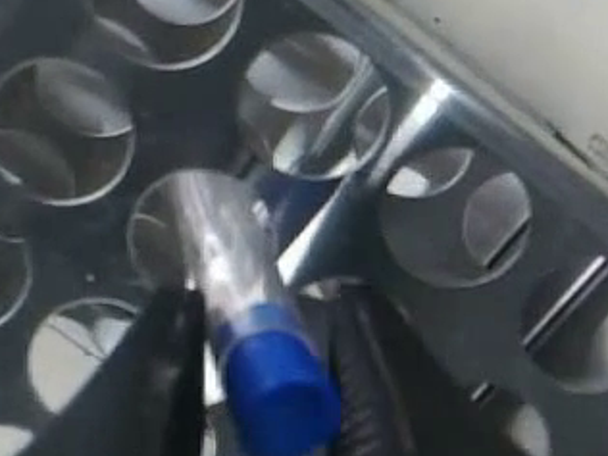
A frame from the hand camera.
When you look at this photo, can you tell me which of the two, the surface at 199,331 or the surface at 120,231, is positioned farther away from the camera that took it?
The surface at 120,231

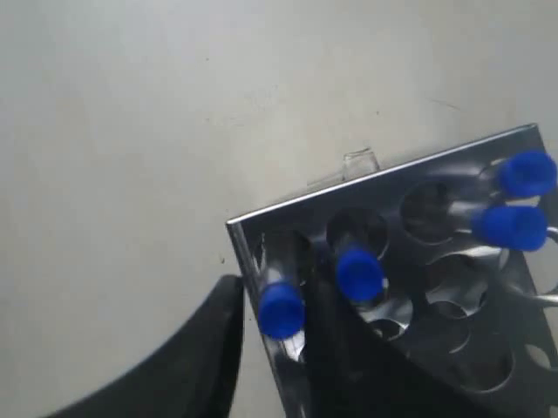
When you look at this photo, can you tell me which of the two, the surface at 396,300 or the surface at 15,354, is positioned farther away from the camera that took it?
The surface at 15,354

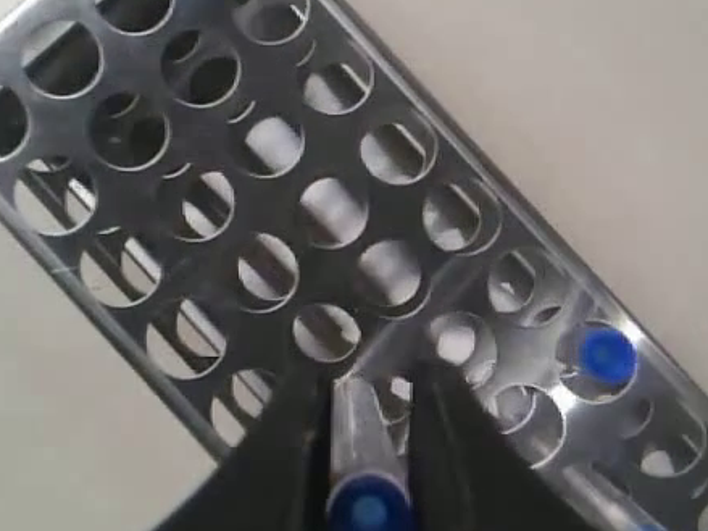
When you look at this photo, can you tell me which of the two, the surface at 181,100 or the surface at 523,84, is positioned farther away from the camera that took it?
The surface at 523,84

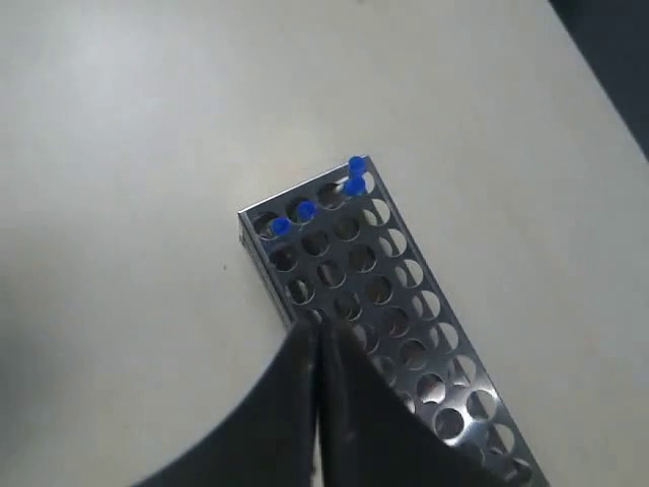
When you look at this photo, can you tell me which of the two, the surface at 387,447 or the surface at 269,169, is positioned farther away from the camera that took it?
The surface at 269,169

